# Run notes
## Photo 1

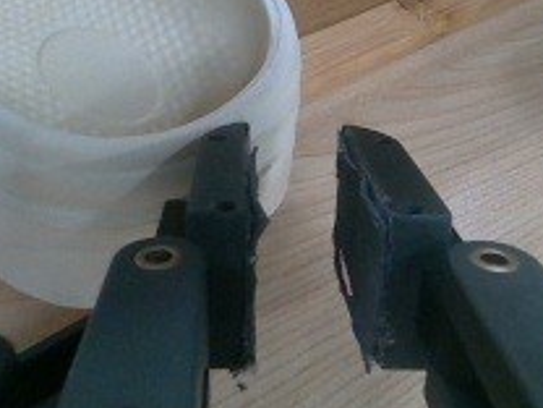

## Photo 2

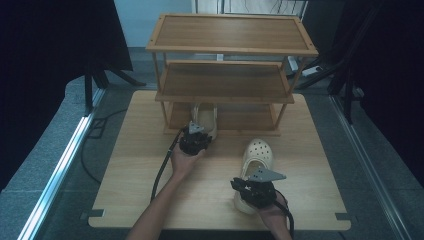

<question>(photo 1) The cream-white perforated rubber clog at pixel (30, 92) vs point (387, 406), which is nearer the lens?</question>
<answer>Point (387, 406)</answer>
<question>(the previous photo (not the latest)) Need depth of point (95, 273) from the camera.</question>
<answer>4.8 in</answer>
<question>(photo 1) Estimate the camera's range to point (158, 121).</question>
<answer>6.7 in</answer>
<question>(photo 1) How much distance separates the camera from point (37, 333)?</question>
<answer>5.1 in</answer>
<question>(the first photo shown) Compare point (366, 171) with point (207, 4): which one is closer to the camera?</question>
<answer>Point (366, 171)</answer>
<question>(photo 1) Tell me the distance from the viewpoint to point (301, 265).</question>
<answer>6.2 in</answer>
